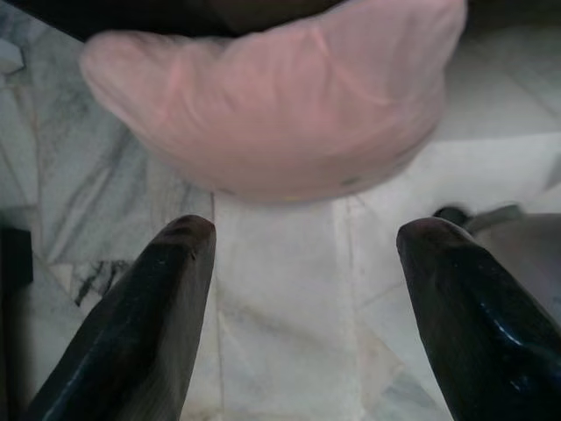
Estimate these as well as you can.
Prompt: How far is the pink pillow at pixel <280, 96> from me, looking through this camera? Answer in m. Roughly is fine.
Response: Its depth is about 0.36 metres.

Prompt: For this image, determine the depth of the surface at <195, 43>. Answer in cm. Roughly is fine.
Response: Estimated at 37 centimetres.

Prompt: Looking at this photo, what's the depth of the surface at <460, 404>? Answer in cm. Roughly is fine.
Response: It's roughly 7 centimetres from the lens.

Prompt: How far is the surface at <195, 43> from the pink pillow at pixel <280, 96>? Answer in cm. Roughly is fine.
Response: My estimate is 11 centimetres.

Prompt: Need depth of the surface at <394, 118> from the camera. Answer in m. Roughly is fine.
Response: Looks like 0.38 metres.

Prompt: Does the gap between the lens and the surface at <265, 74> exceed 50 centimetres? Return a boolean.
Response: false

